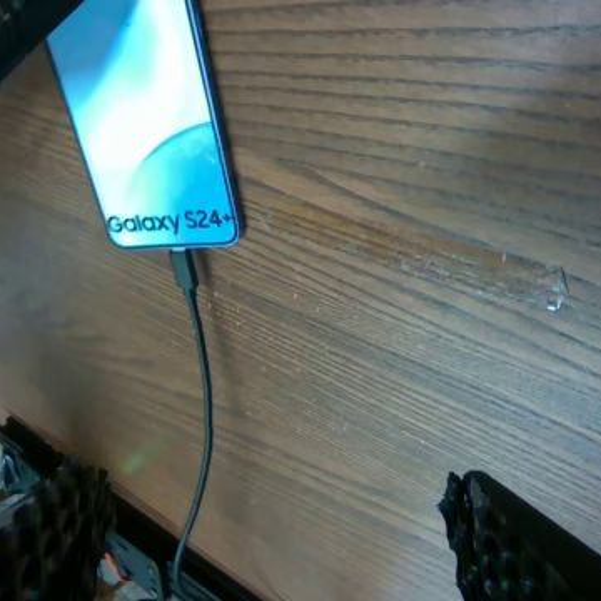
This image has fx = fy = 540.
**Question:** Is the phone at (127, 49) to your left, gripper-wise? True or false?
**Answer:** True.

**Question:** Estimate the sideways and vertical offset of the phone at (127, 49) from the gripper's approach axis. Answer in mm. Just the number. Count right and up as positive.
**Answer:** (-71, 72)

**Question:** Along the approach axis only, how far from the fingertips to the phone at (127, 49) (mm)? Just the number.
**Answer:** 186

